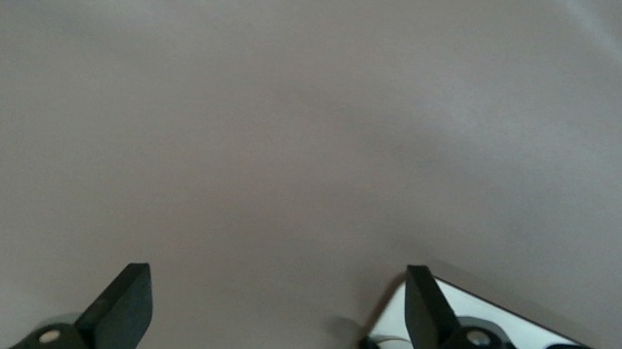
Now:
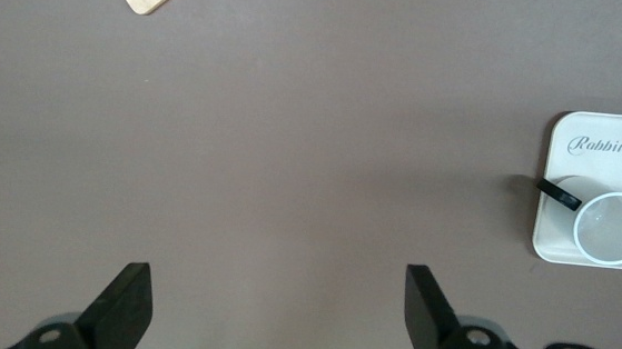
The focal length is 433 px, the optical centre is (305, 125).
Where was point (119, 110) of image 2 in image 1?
out of view
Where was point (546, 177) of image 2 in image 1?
[373, 332]
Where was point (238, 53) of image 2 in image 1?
[67, 63]
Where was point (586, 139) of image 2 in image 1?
hidden
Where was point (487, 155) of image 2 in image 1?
[322, 288]
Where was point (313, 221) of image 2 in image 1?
[93, 294]
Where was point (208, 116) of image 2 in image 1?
out of view
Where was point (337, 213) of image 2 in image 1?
hidden
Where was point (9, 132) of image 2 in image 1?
out of view
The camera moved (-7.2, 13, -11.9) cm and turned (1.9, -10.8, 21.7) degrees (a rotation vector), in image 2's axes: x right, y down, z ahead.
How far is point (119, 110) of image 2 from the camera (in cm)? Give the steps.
Same point in image 1: out of view, so can't triangulate
Estimated depth ≈ 62.7 cm
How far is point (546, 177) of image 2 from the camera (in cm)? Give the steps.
Same point in image 1: (373, 332)
Lens distortion: small
Corrected for the turn = (373, 332) rotated by (-1.9, 10.8, -21.7) degrees = (543, 305)
Parallax in y = 305 - 177 = 128 px
Pixels from centre = 305 - 125 = 180 px
Depth = (focal length * move down - pixels from centre * move ahead) / parallax = (433 * 13 - 180 * (-11.9)) / 128 = (5629 - (-2142)) / 128 = 7771 / 128 = 60.7 cm
